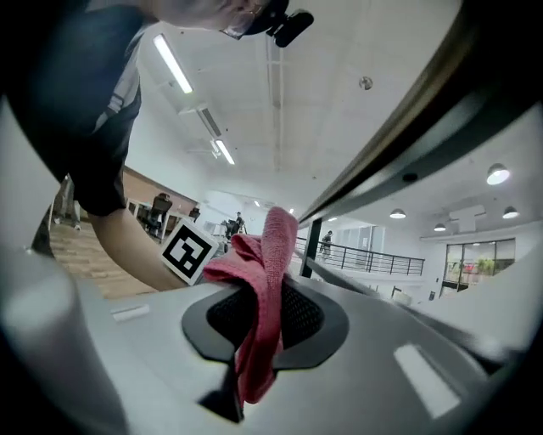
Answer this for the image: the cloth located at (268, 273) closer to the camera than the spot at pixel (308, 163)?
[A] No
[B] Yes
B
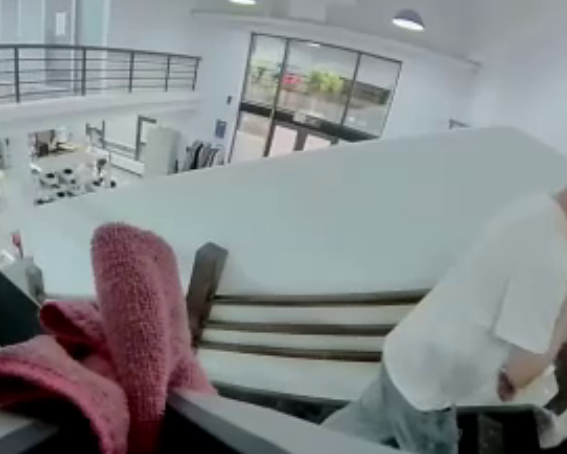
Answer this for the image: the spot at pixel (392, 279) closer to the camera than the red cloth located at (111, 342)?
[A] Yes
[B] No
B
